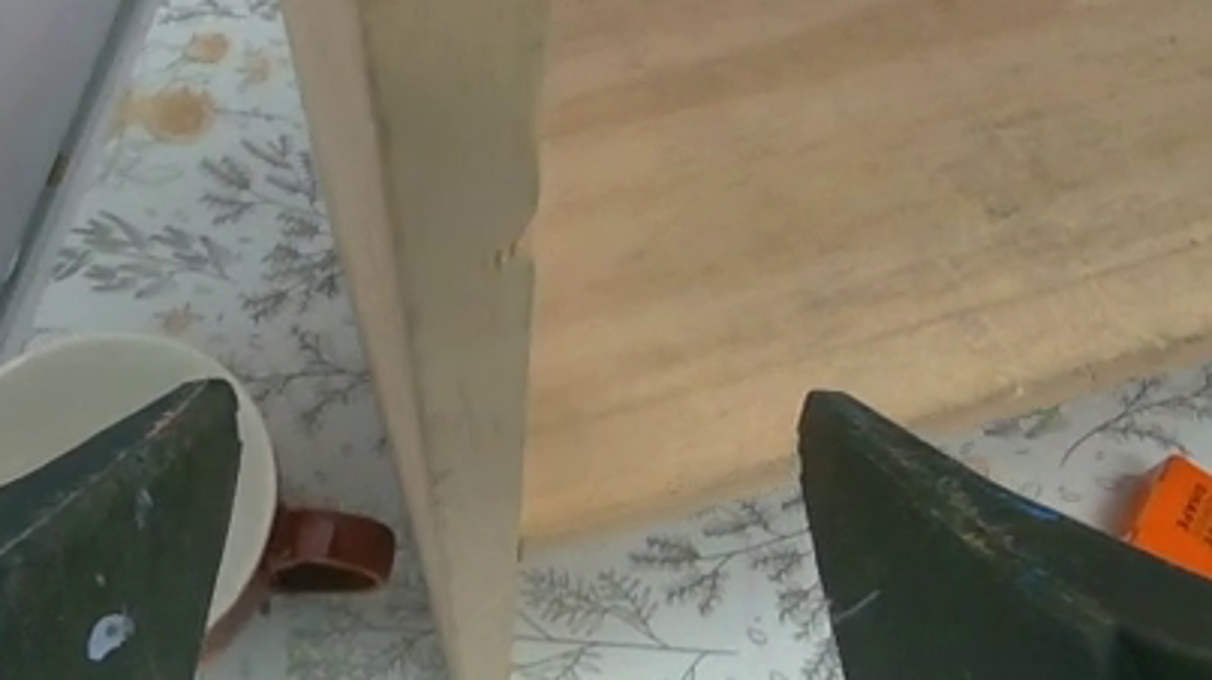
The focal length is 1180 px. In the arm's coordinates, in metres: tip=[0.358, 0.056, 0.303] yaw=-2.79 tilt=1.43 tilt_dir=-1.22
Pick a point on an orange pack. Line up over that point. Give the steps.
Orange pack: pixel (1201, 525)
Going straight down, the gripper lands at: (515, 415)
Error right in the picture ~ 0.247 m
Error up in the picture ~ 0.078 m, ignoring height (the point only appears below the landing spot because of the viewpoint)
Picture right, in the arm's axes = (cos(yaw), sin(yaw)) = (cos(-2.79), sin(-2.79)) = (-0.939, -0.344)
Picture up, in the arm's axes = (-sin(yaw), cos(yaw)) = (0.344, -0.939)
Move = error right * picture right + error up * picture up = 0.247 * (-0.939, -0.344) + 0.078 * (0.344, -0.939) = (-0.205, -0.158) m
Goal = tip + move = (0.358, 0.056) + (-0.205, -0.158) = (0.153, -0.102) m
Length of the move = sqrt((-0.205)**2 + (-0.158)**2) = 0.259 m
Lined up already (within 0.02 m)? 0.259 >= 0.02, so no
